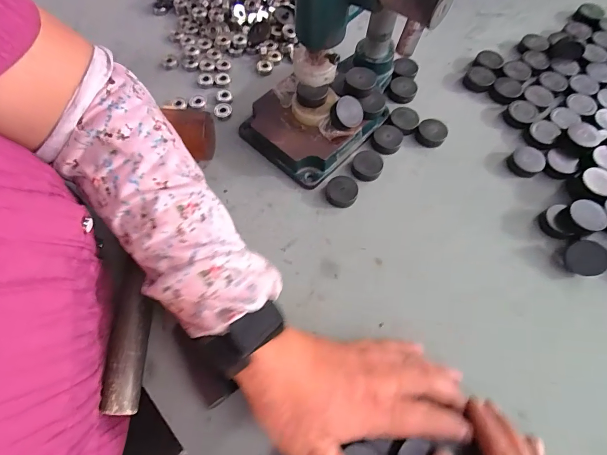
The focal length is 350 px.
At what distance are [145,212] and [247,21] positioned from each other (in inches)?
14.02

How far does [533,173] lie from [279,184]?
0.275 metres

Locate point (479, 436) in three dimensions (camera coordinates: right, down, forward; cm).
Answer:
(12.6, 15.0, 26.7)

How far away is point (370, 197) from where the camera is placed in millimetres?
379

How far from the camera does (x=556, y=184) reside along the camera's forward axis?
391 mm

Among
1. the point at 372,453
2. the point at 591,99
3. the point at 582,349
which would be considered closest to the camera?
the point at 372,453

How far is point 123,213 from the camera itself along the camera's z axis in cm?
23.8

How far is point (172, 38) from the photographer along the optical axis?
464mm

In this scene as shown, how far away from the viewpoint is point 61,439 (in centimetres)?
18.7

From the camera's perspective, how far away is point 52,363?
0.630 feet

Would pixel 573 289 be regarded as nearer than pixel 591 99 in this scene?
Yes

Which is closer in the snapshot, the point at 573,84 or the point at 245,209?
the point at 245,209

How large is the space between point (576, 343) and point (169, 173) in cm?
37.5

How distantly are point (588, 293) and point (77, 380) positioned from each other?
1.398ft

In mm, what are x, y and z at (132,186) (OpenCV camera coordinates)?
(-117, -28, 231)

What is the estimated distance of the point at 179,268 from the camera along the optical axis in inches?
9.34

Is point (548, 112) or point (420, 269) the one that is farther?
point (548, 112)

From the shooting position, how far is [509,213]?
1.258 feet

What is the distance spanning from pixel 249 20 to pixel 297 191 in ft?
0.879

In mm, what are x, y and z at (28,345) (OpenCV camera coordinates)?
(-148, 63, 180)

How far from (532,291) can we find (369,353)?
183 mm

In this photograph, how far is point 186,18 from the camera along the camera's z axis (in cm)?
47.2

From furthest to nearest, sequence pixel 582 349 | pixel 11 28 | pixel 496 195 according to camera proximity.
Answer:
pixel 496 195
pixel 582 349
pixel 11 28
